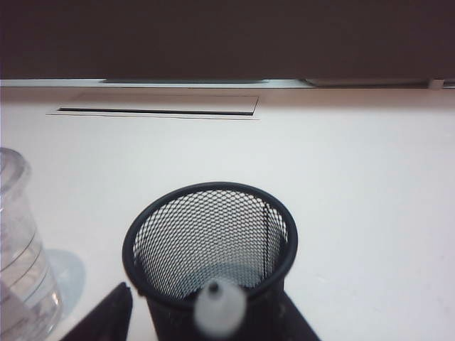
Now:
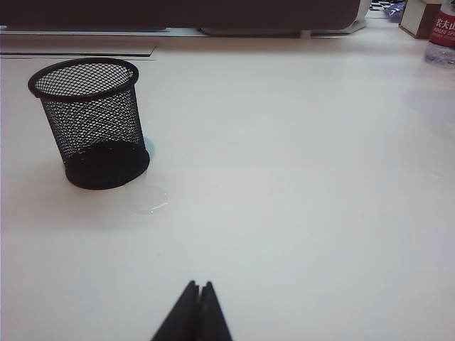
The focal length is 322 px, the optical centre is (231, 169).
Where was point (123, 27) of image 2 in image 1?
[220, 79]
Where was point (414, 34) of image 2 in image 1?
out of view
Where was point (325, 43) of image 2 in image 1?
out of view
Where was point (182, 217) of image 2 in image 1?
out of view
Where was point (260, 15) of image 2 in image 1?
[380, 63]
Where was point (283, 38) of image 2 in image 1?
[407, 88]
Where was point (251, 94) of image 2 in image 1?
[393, 172]
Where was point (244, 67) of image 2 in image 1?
[370, 131]
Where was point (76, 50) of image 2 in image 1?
[174, 106]
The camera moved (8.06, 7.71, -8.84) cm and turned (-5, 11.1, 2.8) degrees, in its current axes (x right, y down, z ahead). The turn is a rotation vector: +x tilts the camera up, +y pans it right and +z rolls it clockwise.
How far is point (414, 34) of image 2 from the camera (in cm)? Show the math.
Match in image 1: out of view, so can't triangulate
Depth ≈ 75.6 cm
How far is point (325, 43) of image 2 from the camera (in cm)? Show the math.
Match in image 1: out of view, so can't triangulate
Depth ≈ 70.2 cm
